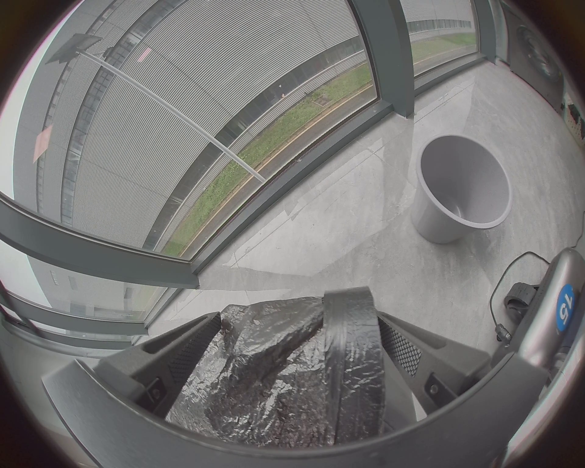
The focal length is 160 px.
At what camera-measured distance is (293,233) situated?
2.097ft

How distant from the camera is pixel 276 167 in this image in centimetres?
67.6

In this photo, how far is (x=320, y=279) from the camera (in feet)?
1.750

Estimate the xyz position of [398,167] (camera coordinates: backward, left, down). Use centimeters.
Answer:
(-49.0, -39.5, -25.4)

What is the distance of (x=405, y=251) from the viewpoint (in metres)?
0.423

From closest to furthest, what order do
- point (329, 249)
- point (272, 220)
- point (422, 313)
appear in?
point (422, 313) < point (329, 249) < point (272, 220)

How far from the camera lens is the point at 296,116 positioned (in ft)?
1.694

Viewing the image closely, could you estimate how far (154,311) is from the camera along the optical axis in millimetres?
1090

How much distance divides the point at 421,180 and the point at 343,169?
404mm

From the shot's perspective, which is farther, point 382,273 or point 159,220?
point 159,220

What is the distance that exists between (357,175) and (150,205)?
0.844 meters

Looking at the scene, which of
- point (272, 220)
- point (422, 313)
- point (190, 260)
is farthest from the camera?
point (190, 260)

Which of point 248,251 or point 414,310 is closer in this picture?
point 414,310

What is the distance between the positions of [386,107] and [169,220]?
110.9 centimetres

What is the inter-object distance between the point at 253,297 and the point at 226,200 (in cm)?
45.5

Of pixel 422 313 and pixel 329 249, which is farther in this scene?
pixel 329 249

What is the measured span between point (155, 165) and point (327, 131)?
2.312ft

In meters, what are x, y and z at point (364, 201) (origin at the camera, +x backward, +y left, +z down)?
(-0.529, -0.259, -0.120)

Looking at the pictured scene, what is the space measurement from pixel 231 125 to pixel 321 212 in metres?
0.451

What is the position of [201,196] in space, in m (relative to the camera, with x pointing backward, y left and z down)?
(-0.609, 0.388, -0.165)

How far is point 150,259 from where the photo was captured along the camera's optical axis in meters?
0.678

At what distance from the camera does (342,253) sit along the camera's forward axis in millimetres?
522

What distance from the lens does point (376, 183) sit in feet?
1.715
